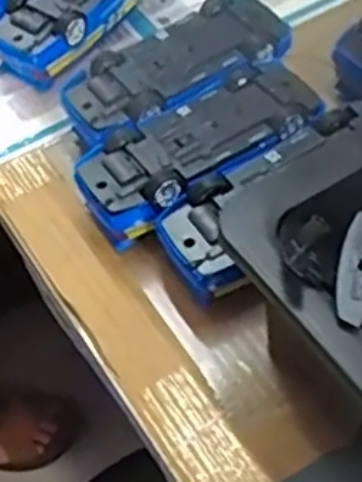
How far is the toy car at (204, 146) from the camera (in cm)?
42.9
